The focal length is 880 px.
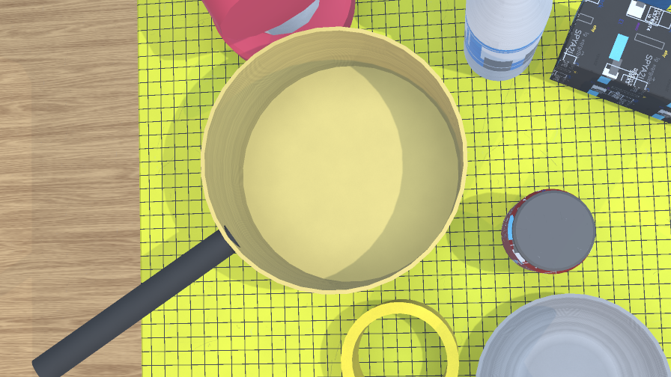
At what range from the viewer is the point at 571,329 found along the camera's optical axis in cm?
72.2

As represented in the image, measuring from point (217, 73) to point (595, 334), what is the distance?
0.395 meters

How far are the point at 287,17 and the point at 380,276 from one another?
0.773 feet

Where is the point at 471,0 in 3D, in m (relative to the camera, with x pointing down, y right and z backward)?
(-0.131, 0.095, -0.612)

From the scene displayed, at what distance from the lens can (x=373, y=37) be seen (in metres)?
0.656

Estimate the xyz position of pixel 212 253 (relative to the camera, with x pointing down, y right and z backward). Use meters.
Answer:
(0.049, -0.092, -0.654)

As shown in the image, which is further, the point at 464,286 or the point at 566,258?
the point at 464,286

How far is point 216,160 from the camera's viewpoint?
69.4 centimetres

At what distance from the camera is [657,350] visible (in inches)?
26.92

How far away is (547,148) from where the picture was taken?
2.435 feet

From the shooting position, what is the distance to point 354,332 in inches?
27.73

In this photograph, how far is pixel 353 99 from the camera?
764 mm

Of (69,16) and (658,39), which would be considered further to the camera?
(69,16)

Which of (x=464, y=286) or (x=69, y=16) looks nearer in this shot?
(x=464, y=286)

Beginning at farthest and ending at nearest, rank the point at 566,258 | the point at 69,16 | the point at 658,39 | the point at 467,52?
the point at 69,16 > the point at 467,52 > the point at 658,39 > the point at 566,258

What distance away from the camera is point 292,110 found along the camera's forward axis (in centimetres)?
77.0

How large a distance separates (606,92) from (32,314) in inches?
53.25

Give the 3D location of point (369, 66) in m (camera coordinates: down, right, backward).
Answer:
(-0.106, 0.029, -0.758)

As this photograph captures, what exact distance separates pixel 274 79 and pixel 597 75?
25.9cm

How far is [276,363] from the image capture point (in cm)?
75.9

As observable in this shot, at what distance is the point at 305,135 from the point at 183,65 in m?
0.131

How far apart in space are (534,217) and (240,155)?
0.265m

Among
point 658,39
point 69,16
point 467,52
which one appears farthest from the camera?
point 69,16
